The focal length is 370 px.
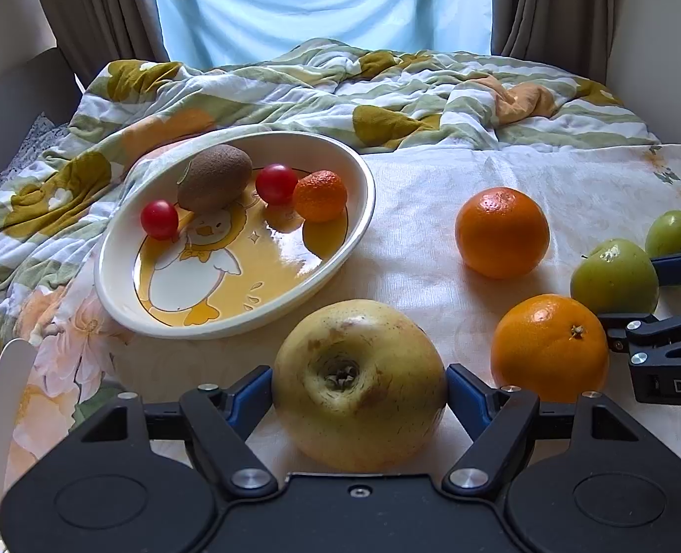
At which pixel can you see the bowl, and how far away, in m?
[355,239], 0.186 m

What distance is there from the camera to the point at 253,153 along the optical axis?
0.938ft

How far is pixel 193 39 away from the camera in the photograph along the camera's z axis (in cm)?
118.0

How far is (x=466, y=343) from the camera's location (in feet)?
0.58

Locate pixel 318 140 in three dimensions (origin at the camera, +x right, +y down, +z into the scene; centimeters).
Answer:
(-1.7, -10.1, 26.3)

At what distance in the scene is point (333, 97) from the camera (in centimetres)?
70.5

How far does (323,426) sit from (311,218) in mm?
143

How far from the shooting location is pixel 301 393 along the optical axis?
0.380 feet

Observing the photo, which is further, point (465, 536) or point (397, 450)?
point (397, 450)

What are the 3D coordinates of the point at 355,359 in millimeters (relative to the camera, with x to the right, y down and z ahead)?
(5, 26, 115)

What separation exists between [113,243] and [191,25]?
55.39 inches

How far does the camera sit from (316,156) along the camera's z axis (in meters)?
0.27

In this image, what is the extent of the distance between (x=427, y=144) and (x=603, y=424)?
533 mm

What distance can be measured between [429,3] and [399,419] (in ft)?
4.79

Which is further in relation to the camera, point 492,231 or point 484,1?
point 484,1

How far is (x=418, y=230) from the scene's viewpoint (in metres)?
0.23

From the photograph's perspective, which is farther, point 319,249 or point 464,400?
point 319,249

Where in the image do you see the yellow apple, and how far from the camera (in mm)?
(360, 383), 111 mm

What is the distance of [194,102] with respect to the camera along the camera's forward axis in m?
0.71
